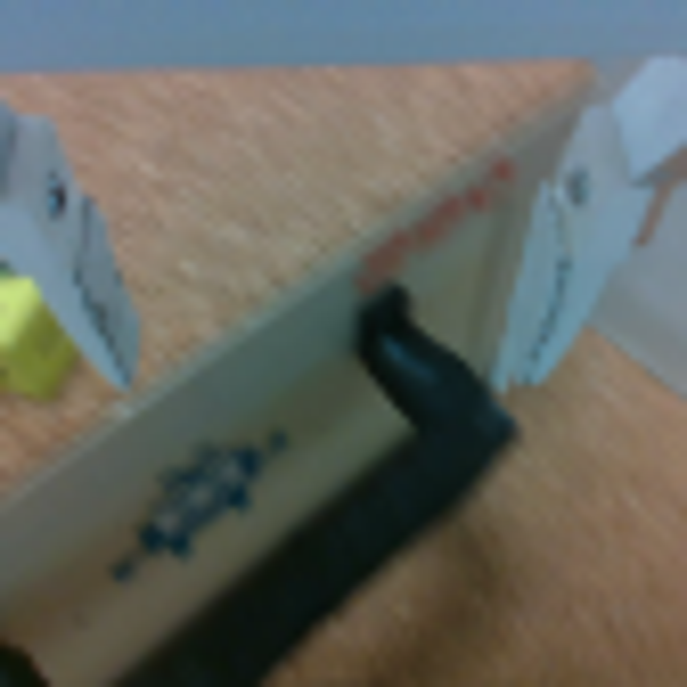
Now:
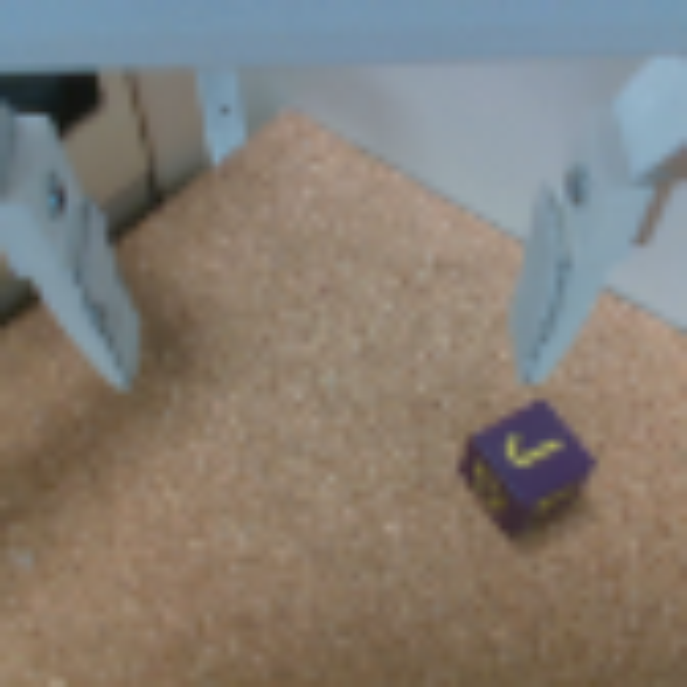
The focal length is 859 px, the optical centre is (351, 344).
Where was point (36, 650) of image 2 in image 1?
out of view
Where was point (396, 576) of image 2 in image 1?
out of view
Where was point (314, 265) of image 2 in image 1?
[609, 499]
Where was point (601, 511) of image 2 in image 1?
out of view
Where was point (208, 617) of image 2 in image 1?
out of view
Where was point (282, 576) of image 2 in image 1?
out of view
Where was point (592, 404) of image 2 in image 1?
out of view
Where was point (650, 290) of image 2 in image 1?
out of view
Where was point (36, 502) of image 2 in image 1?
out of view
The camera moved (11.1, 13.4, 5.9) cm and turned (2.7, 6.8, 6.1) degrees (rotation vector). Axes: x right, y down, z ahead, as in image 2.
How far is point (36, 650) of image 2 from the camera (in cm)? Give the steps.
Match in image 1: out of view, so can't triangulate
Estimated depth ≈ 31.8 cm
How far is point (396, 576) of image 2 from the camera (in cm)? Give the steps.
Match in image 1: out of view, so can't triangulate
Estimated depth ≈ 33.6 cm
